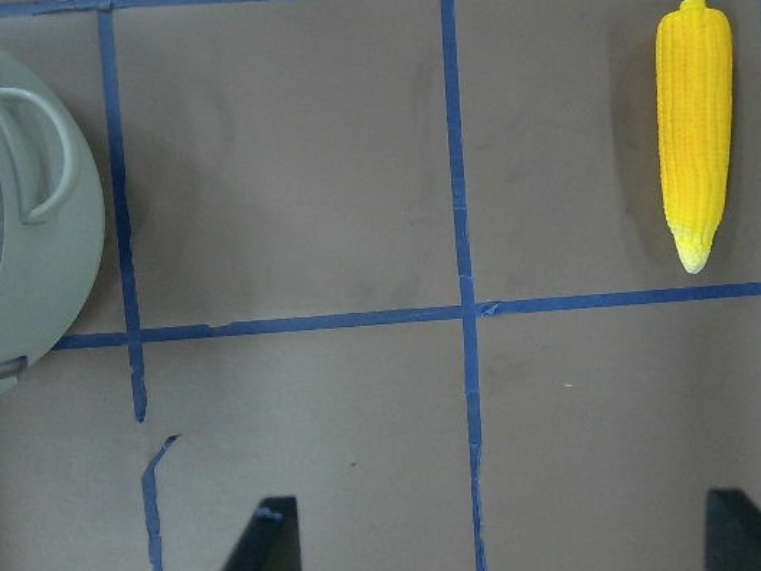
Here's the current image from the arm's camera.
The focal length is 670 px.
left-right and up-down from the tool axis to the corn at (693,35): right by 6 in, up by 7 in
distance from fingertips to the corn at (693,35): 15 in
